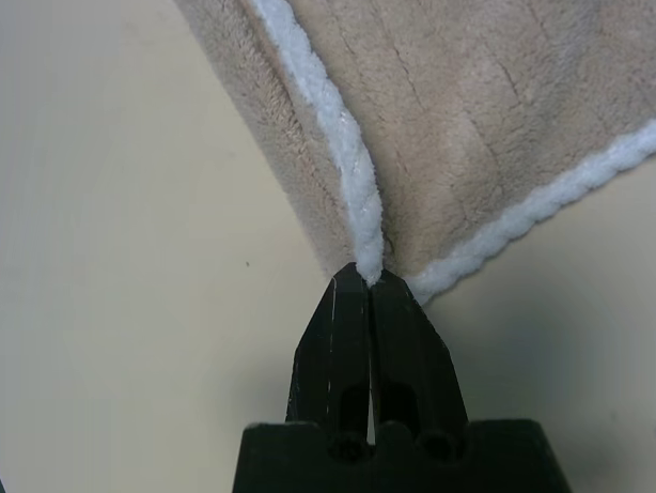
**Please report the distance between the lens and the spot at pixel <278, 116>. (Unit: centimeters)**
Roughly 12.0 centimeters

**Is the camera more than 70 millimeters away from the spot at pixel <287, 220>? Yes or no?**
Yes

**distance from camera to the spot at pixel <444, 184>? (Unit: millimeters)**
Roughly 117 millimeters

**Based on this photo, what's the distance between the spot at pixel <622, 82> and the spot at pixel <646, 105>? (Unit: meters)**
Roughly 0.009 meters

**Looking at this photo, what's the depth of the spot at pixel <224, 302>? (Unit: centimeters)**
Roughly 12.5 centimeters

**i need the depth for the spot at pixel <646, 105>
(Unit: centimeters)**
Roughly 11.5 centimeters

